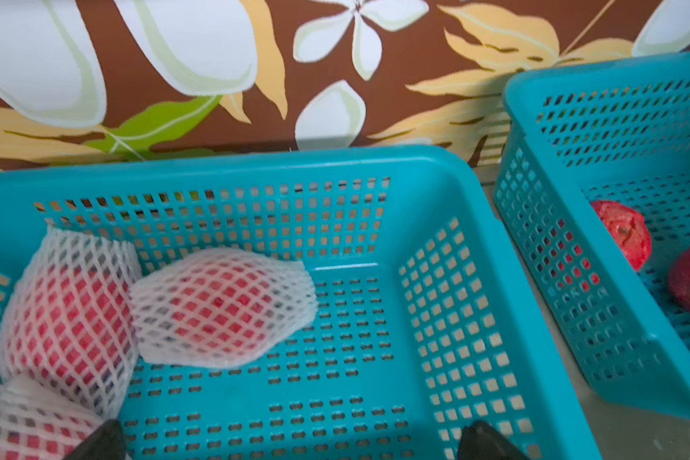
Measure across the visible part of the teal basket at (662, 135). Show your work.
Actual size ≈ 26.0 cm
Edge pixels: (641, 58), (641, 407)
Apparent size = 407 - 58 = 349 px
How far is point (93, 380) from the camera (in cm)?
22.4
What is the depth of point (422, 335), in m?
0.266
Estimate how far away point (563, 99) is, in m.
0.289
